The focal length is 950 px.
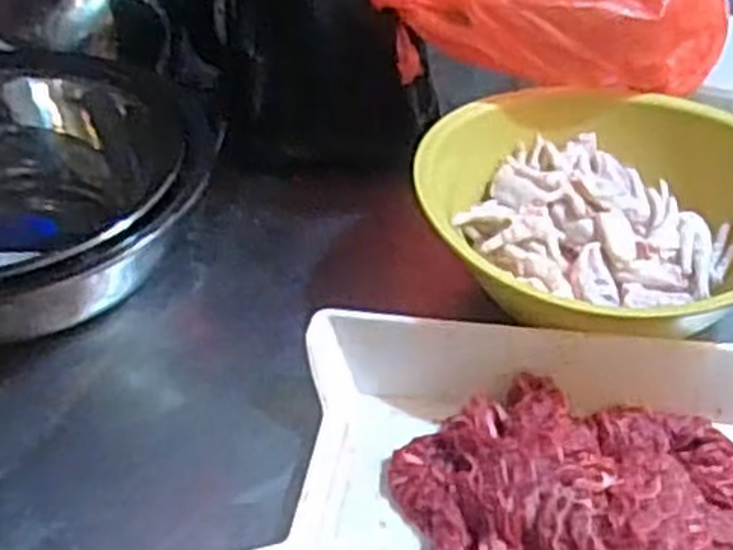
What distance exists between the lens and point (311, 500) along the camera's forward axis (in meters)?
0.657

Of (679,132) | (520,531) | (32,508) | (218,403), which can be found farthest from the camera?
(679,132)

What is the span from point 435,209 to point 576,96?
0.720ft

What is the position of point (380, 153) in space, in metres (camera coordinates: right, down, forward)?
(0.017, -0.117, 0.960)

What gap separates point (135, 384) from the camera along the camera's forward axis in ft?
2.612

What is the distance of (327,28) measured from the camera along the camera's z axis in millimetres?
942

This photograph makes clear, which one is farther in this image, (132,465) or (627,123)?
(627,123)

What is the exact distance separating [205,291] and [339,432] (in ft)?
0.732

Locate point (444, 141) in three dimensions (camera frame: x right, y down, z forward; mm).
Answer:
(67, -111, 815)

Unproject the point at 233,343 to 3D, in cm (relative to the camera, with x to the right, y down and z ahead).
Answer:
(-10.8, 5.9, 82.6)

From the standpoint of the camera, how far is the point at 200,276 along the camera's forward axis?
880mm

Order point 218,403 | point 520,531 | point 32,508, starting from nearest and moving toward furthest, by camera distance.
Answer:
1. point 520,531
2. point 32,508
3. point 218,403

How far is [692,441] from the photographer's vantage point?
675mm

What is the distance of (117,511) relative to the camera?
2.264 ft

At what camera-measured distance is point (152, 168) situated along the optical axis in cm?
89.4

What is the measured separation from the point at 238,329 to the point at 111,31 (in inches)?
15.30

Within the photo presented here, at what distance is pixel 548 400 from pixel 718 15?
46.9 cm

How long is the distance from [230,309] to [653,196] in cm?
39.5

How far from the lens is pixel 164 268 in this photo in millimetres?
877

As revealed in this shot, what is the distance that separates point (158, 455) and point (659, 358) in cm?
38.4

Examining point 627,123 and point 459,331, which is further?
point 627,123

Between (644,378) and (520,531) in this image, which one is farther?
(644,378)

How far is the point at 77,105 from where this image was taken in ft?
2.860
